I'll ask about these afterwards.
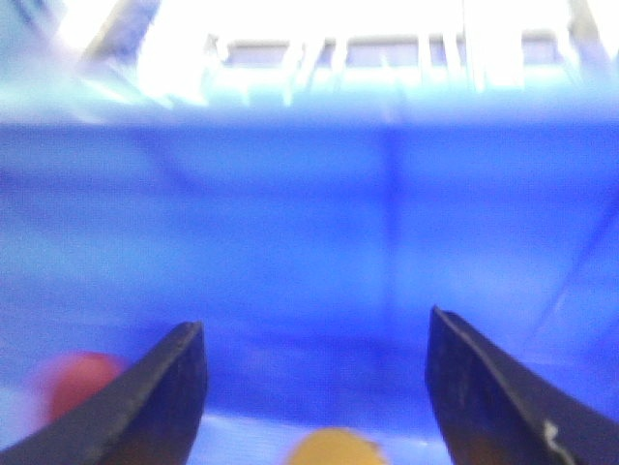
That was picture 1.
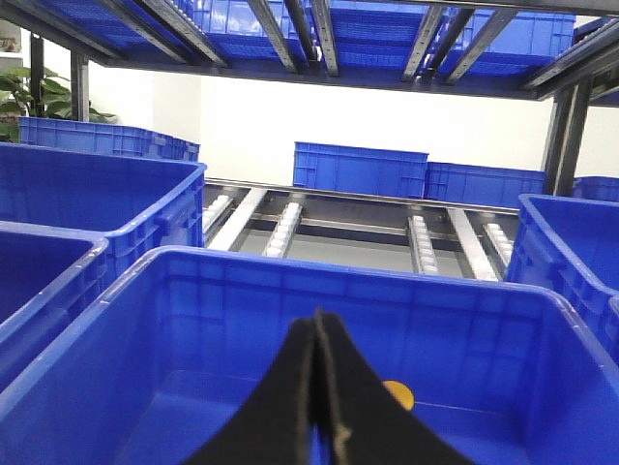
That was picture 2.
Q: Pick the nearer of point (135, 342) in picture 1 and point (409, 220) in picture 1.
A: Point (409, 220) in picture 1.
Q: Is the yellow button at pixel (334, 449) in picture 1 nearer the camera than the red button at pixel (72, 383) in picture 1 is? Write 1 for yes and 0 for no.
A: 1
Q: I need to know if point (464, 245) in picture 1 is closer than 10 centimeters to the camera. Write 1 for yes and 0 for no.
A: 0
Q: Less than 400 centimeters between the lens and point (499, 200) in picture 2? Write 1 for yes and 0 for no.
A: 1
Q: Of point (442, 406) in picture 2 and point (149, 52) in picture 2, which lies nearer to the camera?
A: Point (442, 406) in picture 2.
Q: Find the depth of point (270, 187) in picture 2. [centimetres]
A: 117.4 centimeters.
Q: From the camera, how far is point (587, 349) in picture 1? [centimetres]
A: 22.0 centimeters.
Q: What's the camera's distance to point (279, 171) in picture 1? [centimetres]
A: 15.0 centimeters.
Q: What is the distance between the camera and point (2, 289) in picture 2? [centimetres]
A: 55.2 centimeters.
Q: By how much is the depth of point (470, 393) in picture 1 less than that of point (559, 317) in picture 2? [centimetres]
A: 35.4 centimeters.
